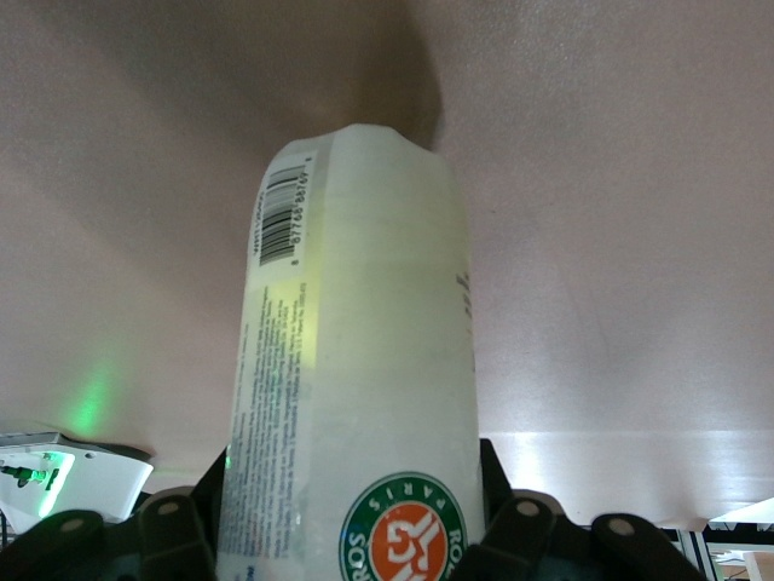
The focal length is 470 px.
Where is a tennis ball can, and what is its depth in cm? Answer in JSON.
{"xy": [357, 400], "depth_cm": 11.0}
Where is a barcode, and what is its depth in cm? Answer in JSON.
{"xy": [287, 212], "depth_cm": 13.1}
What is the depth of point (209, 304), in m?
0.304
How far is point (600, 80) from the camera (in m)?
0.161
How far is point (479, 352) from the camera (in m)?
0.345
